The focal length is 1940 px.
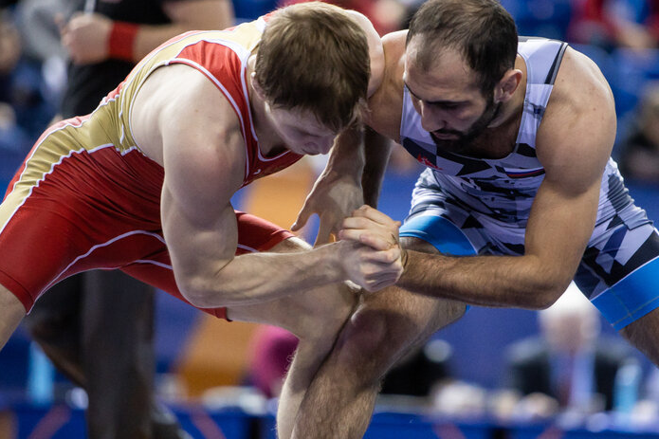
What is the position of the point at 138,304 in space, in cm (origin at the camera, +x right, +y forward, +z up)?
(-80, 818, -36)

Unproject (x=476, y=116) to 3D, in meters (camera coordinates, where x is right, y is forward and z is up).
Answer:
(0.45, 5.90, 0.31)

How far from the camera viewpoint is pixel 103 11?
810 cm

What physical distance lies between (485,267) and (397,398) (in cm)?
552

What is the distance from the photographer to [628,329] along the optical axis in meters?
7.23

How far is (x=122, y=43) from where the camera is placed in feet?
25.9

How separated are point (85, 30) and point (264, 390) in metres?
3.92

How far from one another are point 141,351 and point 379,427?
173cm

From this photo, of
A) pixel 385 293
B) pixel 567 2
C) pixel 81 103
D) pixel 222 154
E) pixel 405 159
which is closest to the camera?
pixel 222 154

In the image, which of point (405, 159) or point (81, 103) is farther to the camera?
point (405, 159)

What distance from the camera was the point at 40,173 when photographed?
655cm

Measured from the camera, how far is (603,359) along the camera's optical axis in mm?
11565

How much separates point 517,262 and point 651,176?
26.6 feet

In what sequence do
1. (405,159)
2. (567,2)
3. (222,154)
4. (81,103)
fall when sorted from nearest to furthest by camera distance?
1. (222,154)
2. (81,103)
3. (405,159)
4. (567,2)

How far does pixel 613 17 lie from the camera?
59.0 feet

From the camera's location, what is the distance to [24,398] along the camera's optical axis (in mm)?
10168

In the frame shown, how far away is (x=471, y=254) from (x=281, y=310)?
772mm

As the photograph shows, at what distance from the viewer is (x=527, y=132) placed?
6.20 metres

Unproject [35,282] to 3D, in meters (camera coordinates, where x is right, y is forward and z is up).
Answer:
(-0.94, 6.21, -0.20)

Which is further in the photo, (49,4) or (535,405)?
(49,4)

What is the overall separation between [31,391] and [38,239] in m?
6.48

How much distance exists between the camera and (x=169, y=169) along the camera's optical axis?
18.0 feet

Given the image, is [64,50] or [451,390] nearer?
[451,390]
